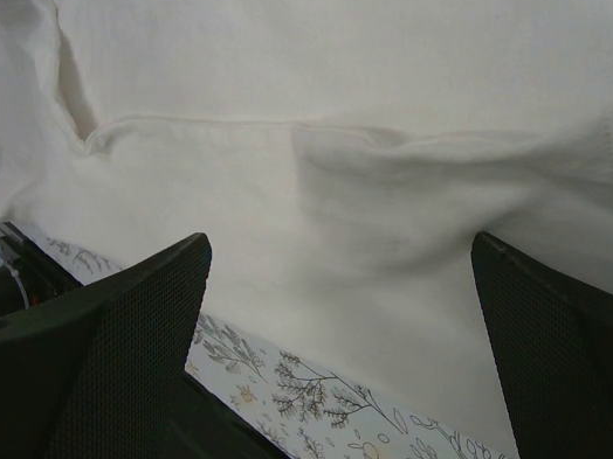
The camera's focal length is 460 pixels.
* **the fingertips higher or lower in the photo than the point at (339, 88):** lower
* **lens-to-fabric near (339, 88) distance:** 17.8 centimeters
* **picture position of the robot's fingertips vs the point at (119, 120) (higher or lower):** lower
